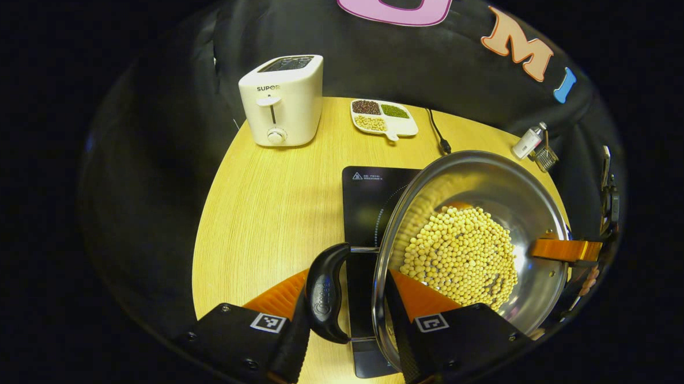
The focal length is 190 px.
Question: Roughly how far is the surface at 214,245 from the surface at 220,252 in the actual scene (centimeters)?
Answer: Around 1.6 cm.

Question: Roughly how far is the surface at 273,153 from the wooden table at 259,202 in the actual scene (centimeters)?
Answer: Around 10.9 cm.

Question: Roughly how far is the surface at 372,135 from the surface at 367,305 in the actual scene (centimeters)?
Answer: Around 33.8 cm.

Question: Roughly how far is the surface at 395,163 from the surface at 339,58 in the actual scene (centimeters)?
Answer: Around 32.3 cm.

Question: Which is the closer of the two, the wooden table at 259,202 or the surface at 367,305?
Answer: That's the surface at 367,305.

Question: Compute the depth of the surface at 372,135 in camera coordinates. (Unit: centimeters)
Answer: Looks like 35.9 cm.

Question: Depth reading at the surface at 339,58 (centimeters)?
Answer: Its depth is about 32.9 cm.

